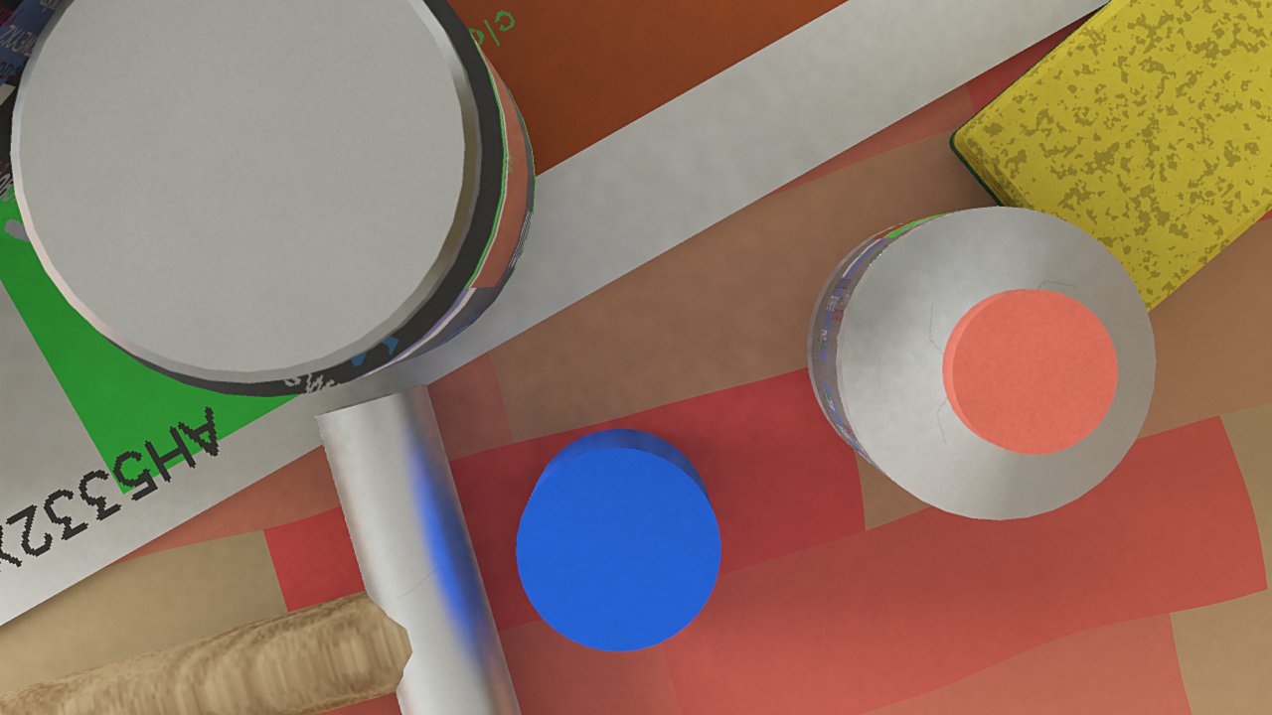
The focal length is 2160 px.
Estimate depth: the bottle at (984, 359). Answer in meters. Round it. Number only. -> 0.39
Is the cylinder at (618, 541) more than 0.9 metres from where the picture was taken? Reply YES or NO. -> NO.
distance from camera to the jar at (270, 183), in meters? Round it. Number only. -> 0.37
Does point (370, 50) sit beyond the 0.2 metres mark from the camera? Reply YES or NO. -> YES.
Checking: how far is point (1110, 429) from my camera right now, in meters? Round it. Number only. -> 0.42
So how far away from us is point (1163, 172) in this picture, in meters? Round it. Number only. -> 0.49
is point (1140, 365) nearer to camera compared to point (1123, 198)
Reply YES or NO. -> YES.
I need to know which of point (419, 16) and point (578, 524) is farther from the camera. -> point (578, 524)
